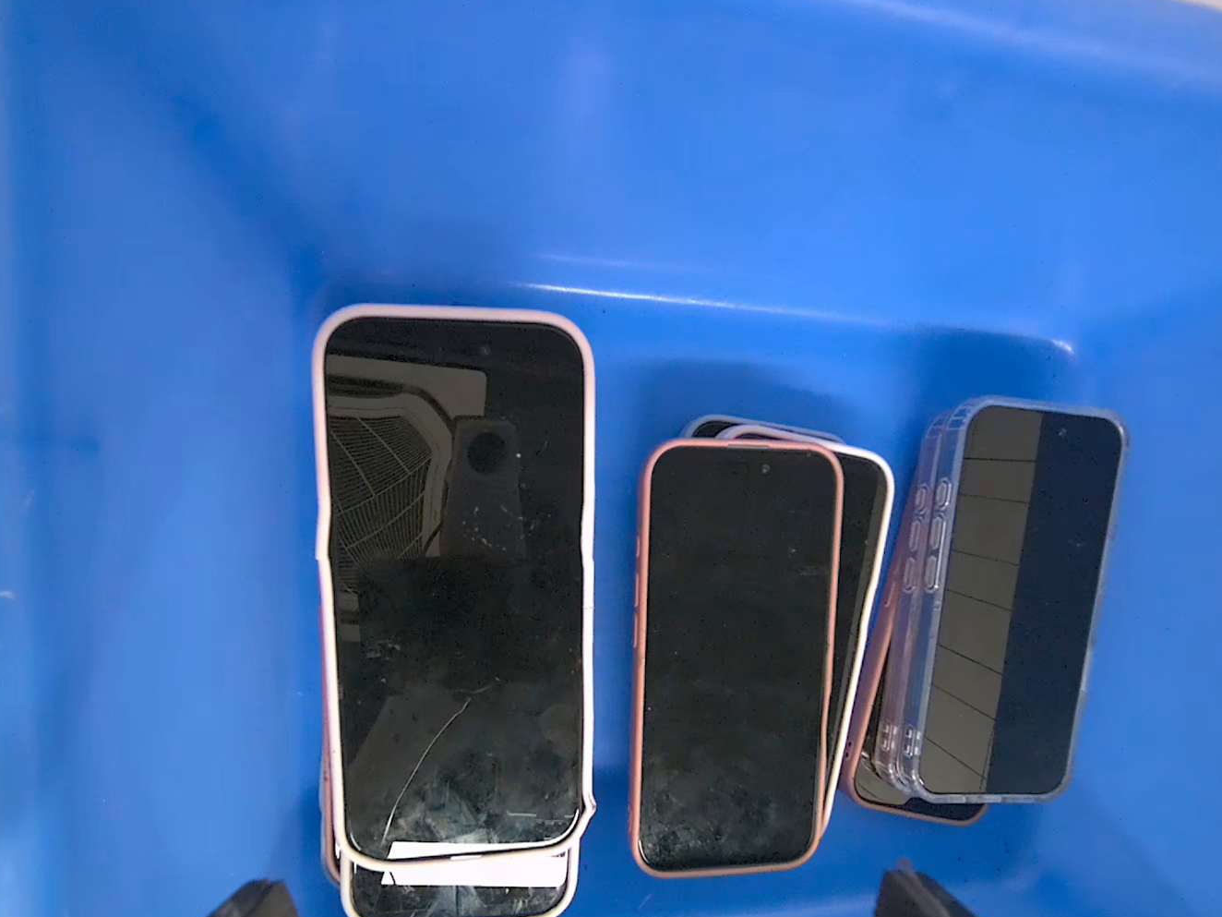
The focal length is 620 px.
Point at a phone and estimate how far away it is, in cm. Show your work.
Position in the image: (742, 506)
Opposite edges: (721, 872), (744, 442)
Size in pixels = sqrt((744 - 721)^2 + (872 - 442)^2) = 431 px
Real size: about 14.9 cm
Depth = focal length * real size / size in pixels = 620 * 14.9 / 431 = 21.4 cm
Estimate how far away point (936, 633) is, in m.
0.240
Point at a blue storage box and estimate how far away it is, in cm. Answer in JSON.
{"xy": [853, 210], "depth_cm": 18.0}
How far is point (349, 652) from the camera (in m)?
0.178
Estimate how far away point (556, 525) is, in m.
0.183
